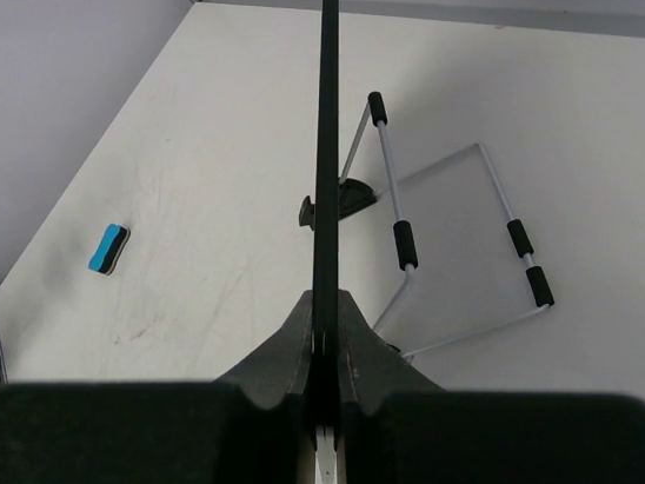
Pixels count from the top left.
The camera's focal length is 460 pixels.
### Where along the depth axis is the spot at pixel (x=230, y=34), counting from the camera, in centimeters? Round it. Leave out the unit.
75

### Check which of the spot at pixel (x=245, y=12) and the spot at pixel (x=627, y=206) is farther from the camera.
spot at pixel (x=245, y=12)

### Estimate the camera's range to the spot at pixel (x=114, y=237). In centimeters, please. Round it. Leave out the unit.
65

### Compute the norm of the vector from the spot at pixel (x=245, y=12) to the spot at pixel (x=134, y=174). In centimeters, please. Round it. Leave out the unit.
32

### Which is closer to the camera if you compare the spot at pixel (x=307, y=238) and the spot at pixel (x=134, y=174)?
spot at pixel (x=307, y=238)

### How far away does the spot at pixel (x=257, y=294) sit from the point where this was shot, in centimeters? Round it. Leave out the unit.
46

